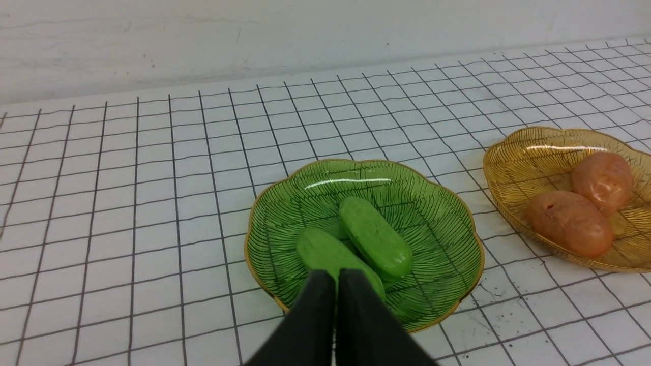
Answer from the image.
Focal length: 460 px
> Please verify whether the lens is less than 770 millimetres from the potatoes near (x=570, y=222). Answer yes or no.
yes
> Please verify whether the lens is less than 300 millimetres from the cucumbers near (x=376, y=244). Answer yes or no.
no
> Please verify whether the lens is less than 1000 millimetres from the green plate near (x=442, y=218). Answer yes or no.
yes
